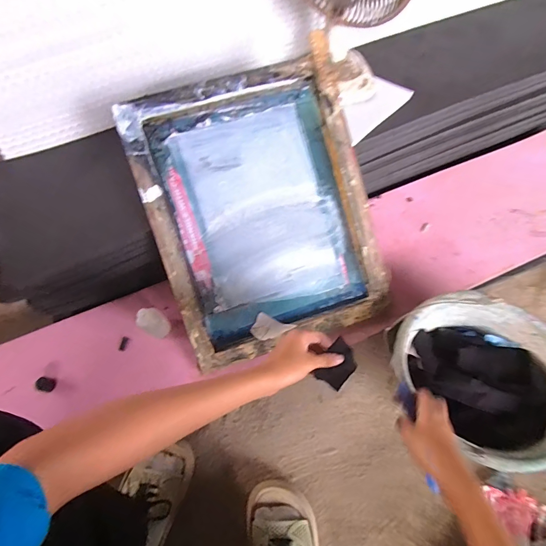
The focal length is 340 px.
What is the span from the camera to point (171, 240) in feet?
1.836

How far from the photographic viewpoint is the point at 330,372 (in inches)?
17.77

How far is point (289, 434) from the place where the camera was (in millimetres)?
608

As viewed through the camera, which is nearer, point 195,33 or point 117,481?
point 117,481

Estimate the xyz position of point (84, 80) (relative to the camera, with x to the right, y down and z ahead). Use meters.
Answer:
(-0.348, -0.357, 0.632)

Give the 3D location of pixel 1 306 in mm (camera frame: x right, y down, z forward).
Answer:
(-589, 72, 742)

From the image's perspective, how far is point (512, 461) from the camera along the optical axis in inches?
17.10

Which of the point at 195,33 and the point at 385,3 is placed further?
the point at 195,33

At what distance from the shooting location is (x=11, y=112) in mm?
618

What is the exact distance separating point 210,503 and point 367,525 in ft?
0.831

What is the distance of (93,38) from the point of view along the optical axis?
588 mm

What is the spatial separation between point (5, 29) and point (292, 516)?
0.866m

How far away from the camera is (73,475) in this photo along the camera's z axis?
253 mm

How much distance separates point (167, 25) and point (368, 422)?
0.807 meters

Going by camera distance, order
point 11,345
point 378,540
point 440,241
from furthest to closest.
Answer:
point 440,241, point 11,345, point 378,540

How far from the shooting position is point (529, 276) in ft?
2.353

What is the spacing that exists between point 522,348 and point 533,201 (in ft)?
1.263

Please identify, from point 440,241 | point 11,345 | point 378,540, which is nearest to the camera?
point 378,540

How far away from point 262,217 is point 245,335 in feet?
0.708

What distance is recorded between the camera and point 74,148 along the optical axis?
657 mm

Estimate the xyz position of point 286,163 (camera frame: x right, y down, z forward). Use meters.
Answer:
(0.024, -0.195, 0.605)

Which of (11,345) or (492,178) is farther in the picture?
(492,178)

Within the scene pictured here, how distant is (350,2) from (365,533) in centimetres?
87.7
